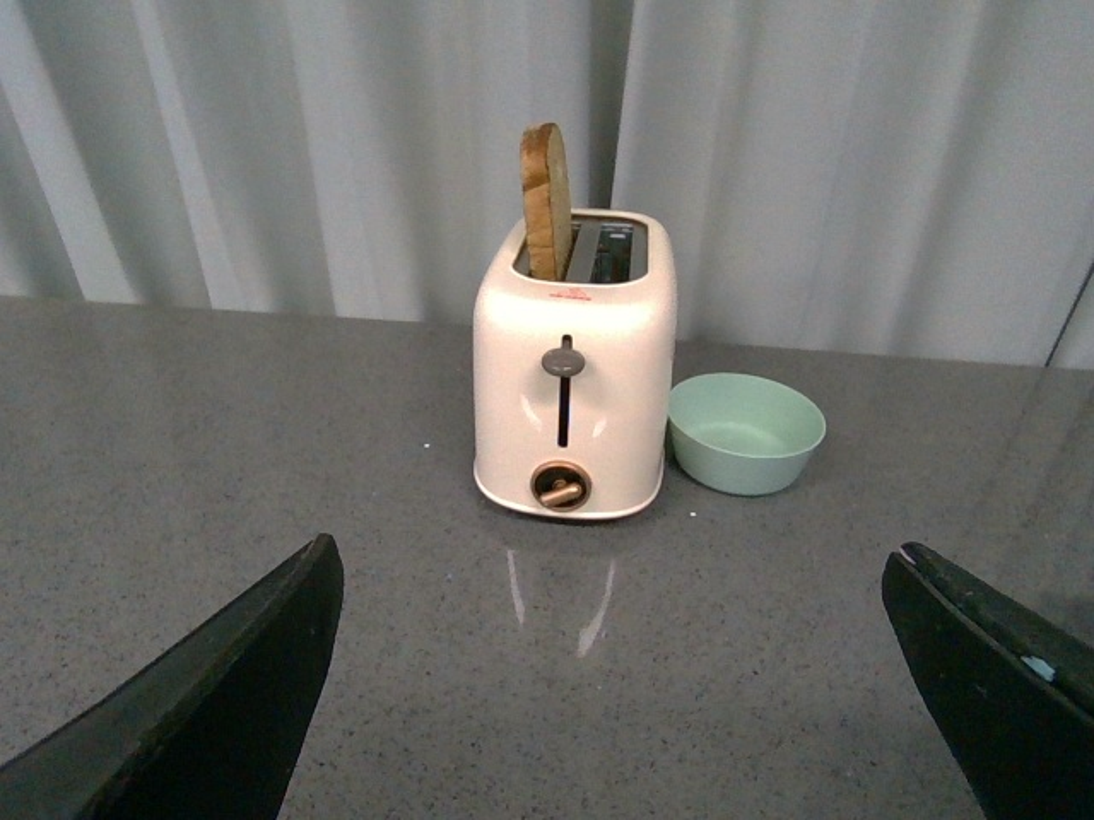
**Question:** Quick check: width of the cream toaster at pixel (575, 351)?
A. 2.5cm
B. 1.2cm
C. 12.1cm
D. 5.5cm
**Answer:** C. 12.1cm

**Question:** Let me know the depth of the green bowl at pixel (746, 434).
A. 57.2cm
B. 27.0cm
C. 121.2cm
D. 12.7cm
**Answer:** A. 57.2cm

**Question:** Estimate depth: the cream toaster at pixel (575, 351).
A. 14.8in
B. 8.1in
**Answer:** A. 14.8in

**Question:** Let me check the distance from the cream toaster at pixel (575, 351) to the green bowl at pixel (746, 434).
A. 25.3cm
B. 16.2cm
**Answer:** A. 25.3cm

